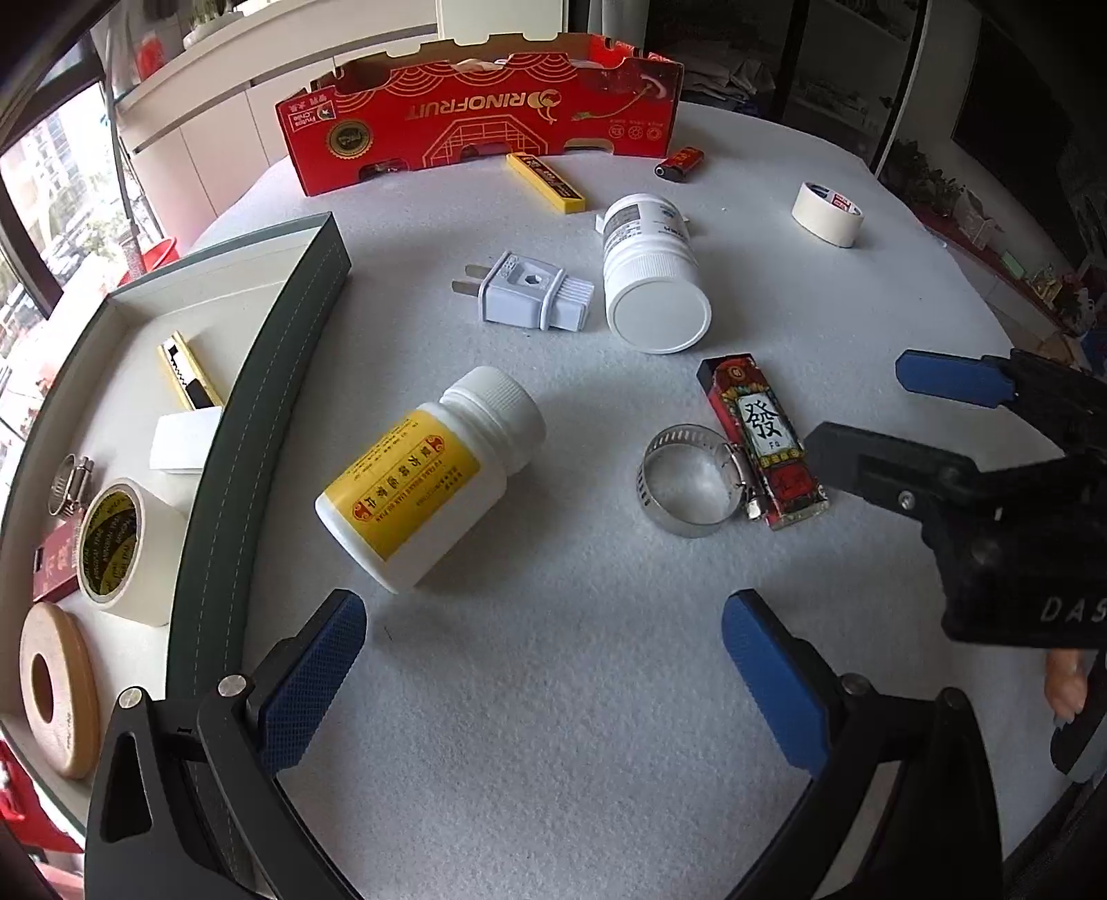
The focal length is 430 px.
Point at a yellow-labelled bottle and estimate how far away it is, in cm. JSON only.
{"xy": [430, 478], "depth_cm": 9.8}
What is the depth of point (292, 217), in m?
0.229
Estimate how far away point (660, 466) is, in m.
0.138
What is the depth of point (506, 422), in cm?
10.9
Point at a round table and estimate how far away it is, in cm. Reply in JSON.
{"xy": [554, 693], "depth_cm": 10.6}
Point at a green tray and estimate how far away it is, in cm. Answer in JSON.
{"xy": [277, 388], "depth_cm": 13.4}
